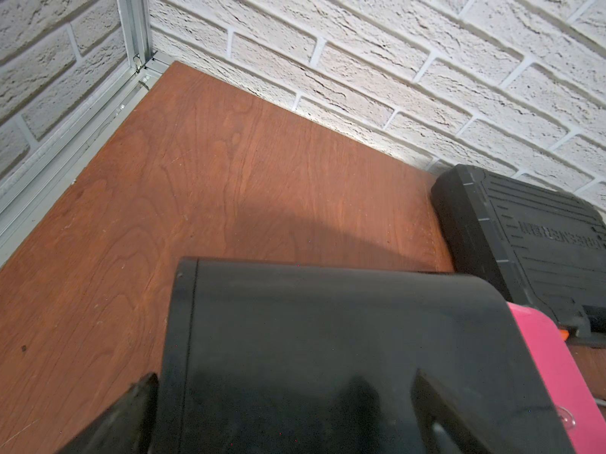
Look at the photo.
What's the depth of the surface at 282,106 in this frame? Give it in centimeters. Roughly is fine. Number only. 52
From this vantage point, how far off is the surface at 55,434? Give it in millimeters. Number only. 187
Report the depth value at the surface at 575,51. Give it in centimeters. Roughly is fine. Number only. 40
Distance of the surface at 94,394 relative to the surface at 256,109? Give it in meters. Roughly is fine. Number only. 0.43
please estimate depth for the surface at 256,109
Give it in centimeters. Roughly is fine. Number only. 46
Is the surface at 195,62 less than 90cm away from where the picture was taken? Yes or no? Yes
